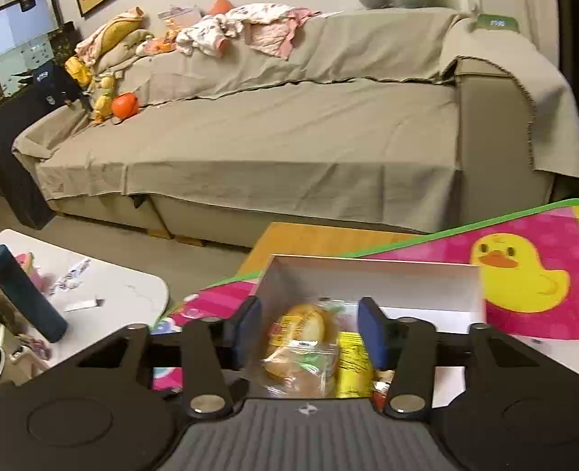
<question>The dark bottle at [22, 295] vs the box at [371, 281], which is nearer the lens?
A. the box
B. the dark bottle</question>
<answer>A.</answer>
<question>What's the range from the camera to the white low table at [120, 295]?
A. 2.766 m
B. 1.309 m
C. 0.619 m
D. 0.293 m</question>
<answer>C.</answer>
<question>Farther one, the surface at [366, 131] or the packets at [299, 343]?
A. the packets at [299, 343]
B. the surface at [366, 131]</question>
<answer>B.</answer>
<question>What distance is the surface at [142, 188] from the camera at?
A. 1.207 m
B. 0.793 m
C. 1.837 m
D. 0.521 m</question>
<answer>A.</answer>
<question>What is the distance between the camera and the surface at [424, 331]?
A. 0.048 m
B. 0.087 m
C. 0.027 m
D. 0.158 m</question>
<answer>B.</answer>
